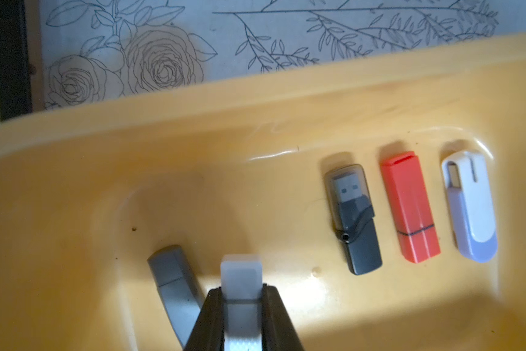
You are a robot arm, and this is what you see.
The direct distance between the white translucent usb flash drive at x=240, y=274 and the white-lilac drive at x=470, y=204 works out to 12.3 centimeters.
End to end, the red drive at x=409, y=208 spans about 5.6 centimeters.
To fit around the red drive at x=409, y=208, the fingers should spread 1.9 centimeters.
